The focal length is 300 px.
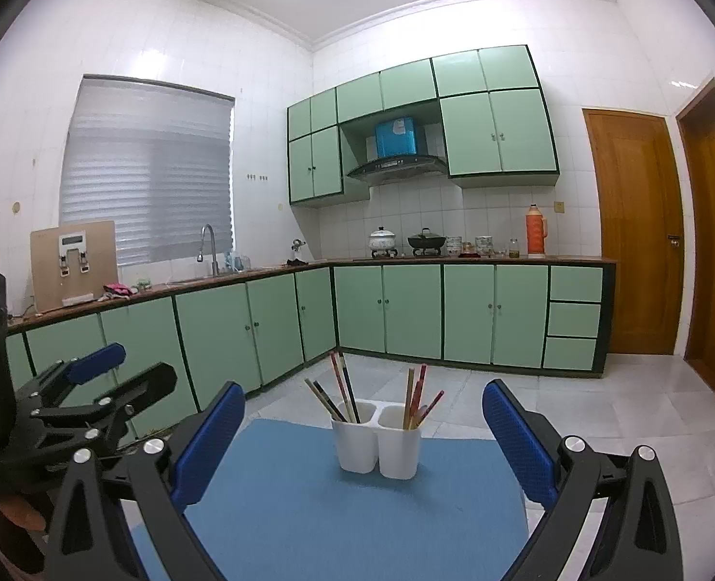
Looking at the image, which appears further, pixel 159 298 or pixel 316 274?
pixel 316 274

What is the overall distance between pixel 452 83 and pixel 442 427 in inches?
88.42

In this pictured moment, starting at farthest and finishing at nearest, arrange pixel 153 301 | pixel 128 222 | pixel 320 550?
pixel 128 222 > pixel 153 301 > pixel 320 550

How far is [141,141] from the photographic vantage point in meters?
1.445

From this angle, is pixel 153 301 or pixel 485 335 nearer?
pixel 153 301

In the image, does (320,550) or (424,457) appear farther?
(424,457)

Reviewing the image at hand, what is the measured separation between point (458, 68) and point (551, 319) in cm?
189.1

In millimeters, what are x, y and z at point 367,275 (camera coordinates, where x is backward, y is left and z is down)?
(-2261, -77, -114)

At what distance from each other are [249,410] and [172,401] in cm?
47.1

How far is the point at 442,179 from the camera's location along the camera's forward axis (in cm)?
234.1

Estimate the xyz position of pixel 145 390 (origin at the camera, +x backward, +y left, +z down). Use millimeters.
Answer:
(-113, 105, 49)

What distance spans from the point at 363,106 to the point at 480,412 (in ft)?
7.793

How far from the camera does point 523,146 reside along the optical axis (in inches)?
61.40

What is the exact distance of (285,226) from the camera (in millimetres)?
2680

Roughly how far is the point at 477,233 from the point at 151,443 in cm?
248.2

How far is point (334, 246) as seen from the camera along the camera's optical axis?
3.037 meters

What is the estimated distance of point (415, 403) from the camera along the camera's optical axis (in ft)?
1.267

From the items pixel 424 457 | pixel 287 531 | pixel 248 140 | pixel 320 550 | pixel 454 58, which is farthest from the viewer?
pixel 248 140

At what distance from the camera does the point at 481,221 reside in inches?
87.62

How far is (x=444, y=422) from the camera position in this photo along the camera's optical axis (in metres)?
1.344

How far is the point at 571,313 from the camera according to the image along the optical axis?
148.5 cm

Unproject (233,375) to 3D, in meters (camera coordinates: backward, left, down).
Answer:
(-1.610, 0.744, 0.504)

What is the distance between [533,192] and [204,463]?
249.8 cm
